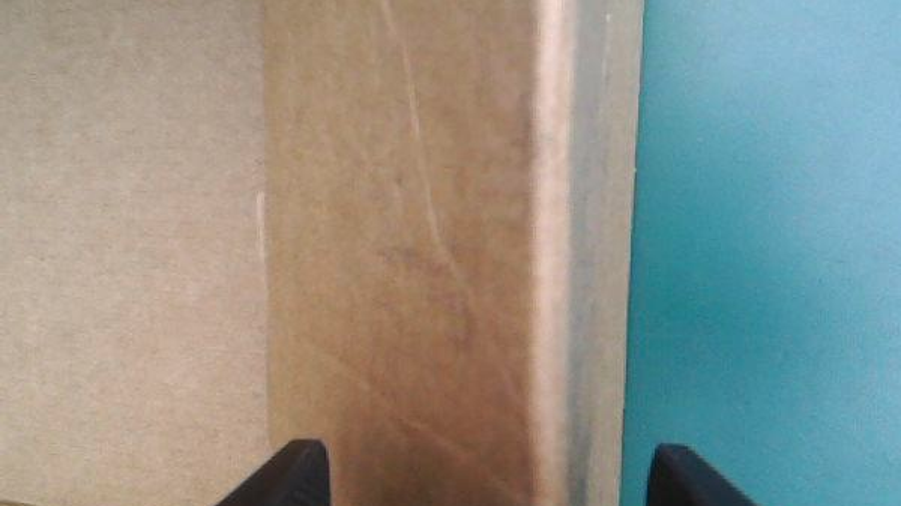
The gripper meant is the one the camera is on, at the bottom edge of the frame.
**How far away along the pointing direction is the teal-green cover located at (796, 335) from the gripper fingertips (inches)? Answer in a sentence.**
It's 2.3 in.

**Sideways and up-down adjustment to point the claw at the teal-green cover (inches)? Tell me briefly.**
2.9 in to the right and 0.1 in up.

